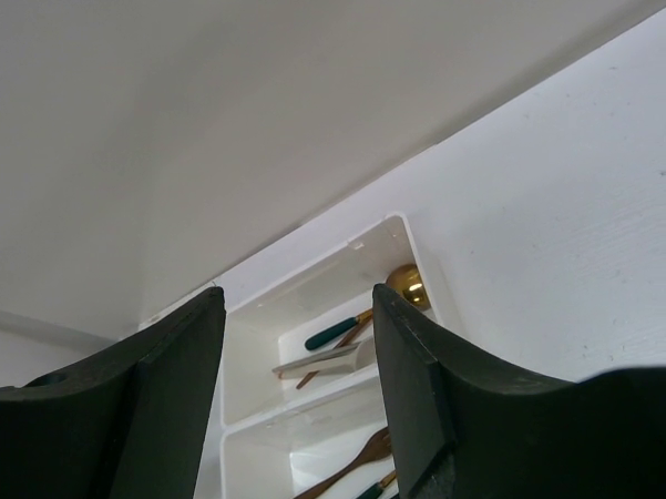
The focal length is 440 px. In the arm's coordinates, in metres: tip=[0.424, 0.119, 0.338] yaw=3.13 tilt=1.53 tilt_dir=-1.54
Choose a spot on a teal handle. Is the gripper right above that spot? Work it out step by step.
Teal handle: pixel (337, 329)
Going straight down, the gripper lands at: (563, 440)
Error right in the picture ≈ -0.198 m
Error up in the picture ≈ 0.144 m
Picture right, in the arm's axes = (cos(yaw), sin(yaw)) = (cos(3.13), sin(3.13)) = (-1.000, 0.012)
Picture up, in the arm's axes = (-sin(yaw), cos(yaw)) = (-0.012, -1.000)
Move = error right × picture right + error up × picture up = -0.198 × (-1.000, 0.012) + 0.144 × (-0.012, -1.000) = (0.196, -0.146) m
New position = tip + move = (0.424, 0.119) + (0.196, -0.146) = (0.620, -0.027) m
Length of the move = √(0.196² + (-0.146)²) = 0.244 m
Lined up (within 0.02 m)? 0.244 ≥ 0.02, so no
